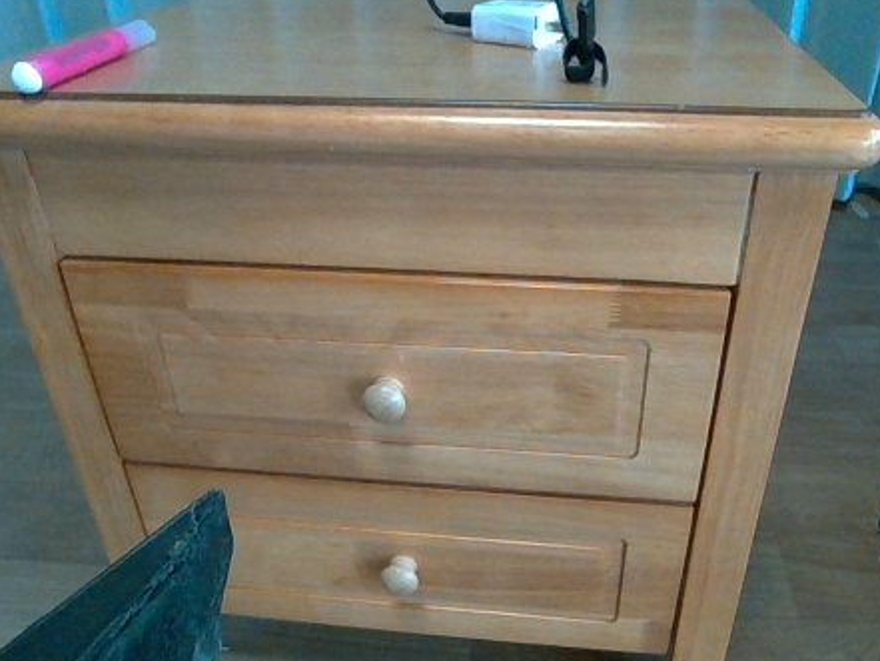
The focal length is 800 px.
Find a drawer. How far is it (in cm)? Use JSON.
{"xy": [545, 388], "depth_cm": 45.1}
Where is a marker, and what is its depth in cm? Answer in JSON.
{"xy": [58, 64], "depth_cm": 41.5}
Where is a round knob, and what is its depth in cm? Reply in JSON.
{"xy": [386, 394], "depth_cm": 44.9}
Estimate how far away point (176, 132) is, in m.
0.389
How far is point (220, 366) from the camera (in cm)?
47.3
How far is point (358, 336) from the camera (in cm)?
45.0
